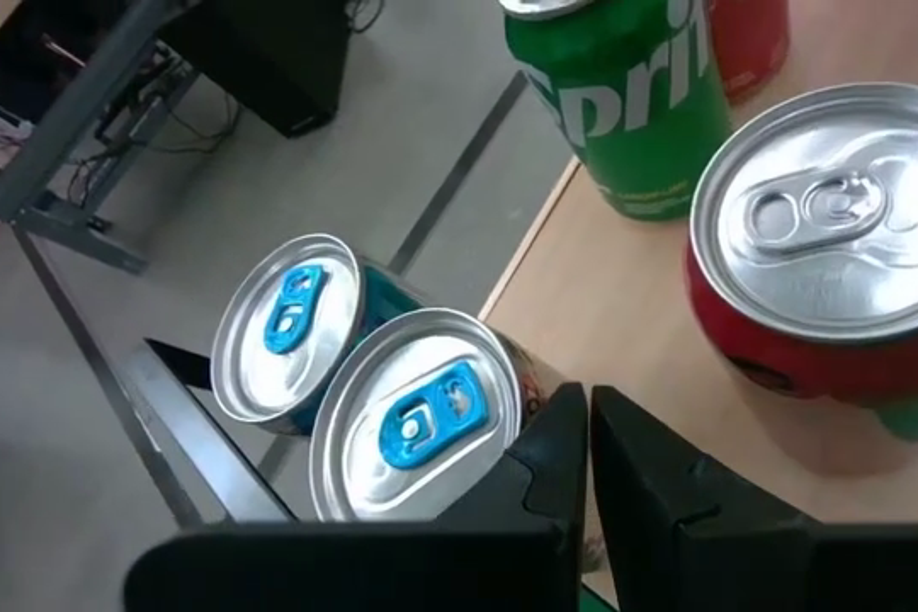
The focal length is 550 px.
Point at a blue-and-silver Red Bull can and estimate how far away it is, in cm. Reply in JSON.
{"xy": [318, 296], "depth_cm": 13.8}
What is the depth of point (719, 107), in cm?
21.1
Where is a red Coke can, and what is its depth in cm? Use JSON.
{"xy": [866, 252], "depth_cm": 9.3}
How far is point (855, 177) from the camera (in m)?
0.099
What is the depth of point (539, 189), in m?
1.477
